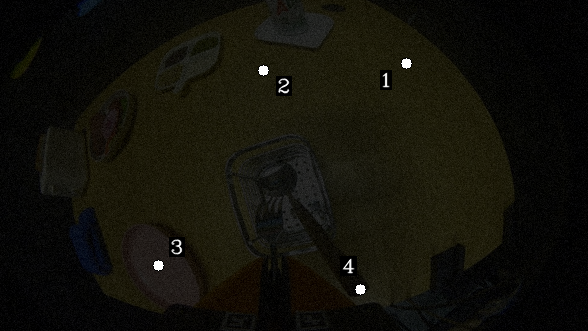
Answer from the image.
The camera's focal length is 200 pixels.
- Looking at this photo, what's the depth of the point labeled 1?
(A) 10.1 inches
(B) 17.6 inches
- (A)
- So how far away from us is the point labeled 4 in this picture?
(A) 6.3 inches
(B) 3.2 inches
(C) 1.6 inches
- (B)
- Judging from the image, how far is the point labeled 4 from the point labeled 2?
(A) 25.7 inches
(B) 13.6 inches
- (B)
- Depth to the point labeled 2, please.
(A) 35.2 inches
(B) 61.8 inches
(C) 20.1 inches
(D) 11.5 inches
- (D)
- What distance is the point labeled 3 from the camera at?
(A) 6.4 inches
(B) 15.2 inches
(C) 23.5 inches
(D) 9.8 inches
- (D)
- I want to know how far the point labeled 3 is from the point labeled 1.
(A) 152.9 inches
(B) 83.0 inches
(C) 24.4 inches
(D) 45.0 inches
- (C)
